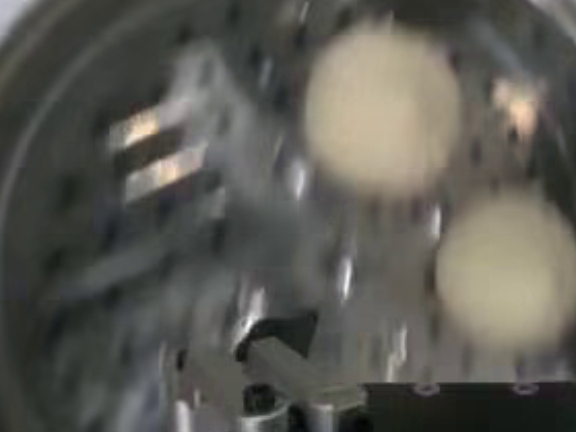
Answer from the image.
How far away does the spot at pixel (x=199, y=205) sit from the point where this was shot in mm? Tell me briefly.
About 328mm.
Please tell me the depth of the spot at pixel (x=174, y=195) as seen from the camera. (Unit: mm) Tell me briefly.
About 326mm.
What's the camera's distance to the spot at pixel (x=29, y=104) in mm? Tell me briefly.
Depth: 298mm.
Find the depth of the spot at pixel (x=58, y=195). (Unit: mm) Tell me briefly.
Depth: 319mm.
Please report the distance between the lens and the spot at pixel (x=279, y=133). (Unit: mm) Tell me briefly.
332mm.
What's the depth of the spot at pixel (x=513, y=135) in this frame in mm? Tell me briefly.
338mm or so.
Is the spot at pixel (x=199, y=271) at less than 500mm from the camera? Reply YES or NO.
YES
